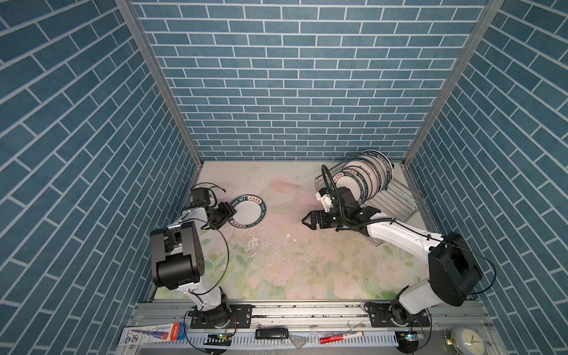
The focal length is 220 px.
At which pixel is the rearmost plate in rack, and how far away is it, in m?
(374, 150), 1.006 m
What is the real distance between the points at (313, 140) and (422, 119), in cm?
54.5
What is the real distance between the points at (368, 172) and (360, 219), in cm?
39.8
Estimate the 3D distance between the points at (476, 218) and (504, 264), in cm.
16.9
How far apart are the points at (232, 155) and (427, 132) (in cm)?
103.7
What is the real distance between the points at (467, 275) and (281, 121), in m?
0.893
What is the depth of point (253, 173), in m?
1.193
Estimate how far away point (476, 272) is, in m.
0.467
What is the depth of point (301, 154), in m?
1.244
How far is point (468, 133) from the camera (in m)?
0.831
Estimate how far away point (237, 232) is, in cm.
95.8
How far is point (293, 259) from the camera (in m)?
0.882
